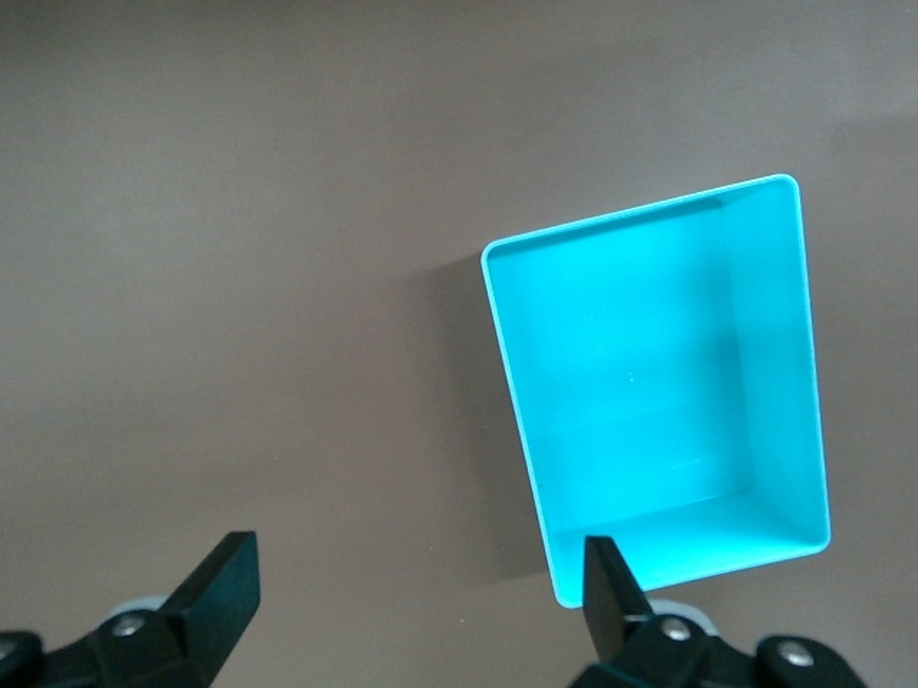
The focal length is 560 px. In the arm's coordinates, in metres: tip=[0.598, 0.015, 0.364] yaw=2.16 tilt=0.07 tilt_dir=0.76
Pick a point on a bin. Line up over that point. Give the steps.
Bin: pixel (646, 402)
Going straight down, the gripper lands at: (442, 338)
Offset right in the image ≈ 0.198 m
Offset up in the image ≈ -0.066 m
Image right, in the arm's axes = (cos(yaw), sin(yaw)) = (cos(2.16), sin(2.16)) = (-0.556, 0.831)
Image up, in the arm's axes = (-sin(yaw), cos(yaw)) = (-0.831, -0.556)
Move = offset right * image right + offset up * image up = 0.198 * (-0.556, 0.831) + (-0.066) * (-0.831, -0.556) = (-0.055, 0.201) m
New position = tip + move = (0.598, 0.015) + (-0.055, 0.201) = (0.543, 0.216) m
Distance to move = sqrt((-0.055)^2 + 0.201^2) = 0.208 m
Lined up already (within 0.02 m)? 0.208 >= 0.02, so no
